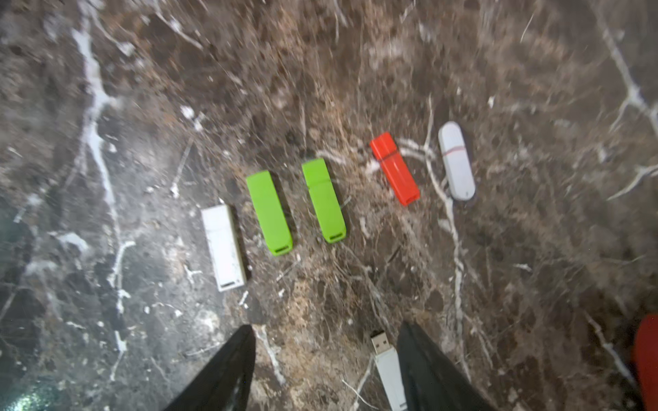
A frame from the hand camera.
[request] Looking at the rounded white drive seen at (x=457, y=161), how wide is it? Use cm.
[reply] Best guess: 2.1 centimeters.
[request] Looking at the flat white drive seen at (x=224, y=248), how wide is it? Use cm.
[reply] Best guess: 2.0 centimeters.
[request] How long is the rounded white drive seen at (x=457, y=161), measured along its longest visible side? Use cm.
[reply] That's around 6.2 centimeters.
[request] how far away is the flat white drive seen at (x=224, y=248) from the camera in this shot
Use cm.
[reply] Around 16.5 centimeters.
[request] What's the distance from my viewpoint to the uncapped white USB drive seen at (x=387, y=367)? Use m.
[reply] That's 0.172 meters.
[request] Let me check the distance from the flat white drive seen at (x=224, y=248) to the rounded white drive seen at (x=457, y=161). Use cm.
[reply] Approximately 19.2 centimeters.
